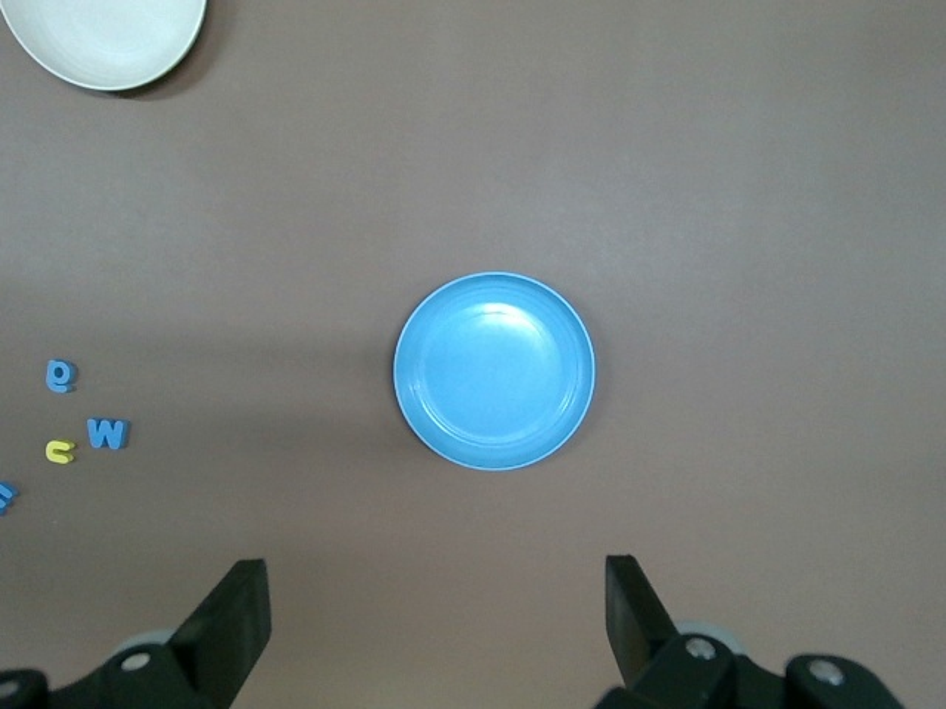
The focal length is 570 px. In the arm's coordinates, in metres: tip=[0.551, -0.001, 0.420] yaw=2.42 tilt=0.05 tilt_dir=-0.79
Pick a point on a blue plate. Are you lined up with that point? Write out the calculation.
Blue plate: pixel (494, 355)
Going straight down, the gripper lands at: (480, 369)
Gap right in the picture ~ 0.014 m
Gap up in the picture ~ 0.015 m
Picture right, in the arm's axes = (cos(yaw), sin(yaw)) = (cos(2.42), sin(2.42)) = (-0.751, 0.661)
Picture up, in the arm's axes = (-sin(yaw), cos(yaw)) = (-0.661, -0.751)
Move = gap right * picture right + gap up * picture up = 0.014 * (-0.751, 0.661) + 0.015 * (-0.661, -0.751) = (-0.020, -0.002) m
Target = tip + move = (0.551, -0.001) + (-0.020, -0.002) = (0.531, -0.003) m
Length of the move = sqrt((-0.020)**2 + (-0.002)**2) = 0.02010 m
Lined up (within 0.02 m)? 0.02010 >= 0.02, so no
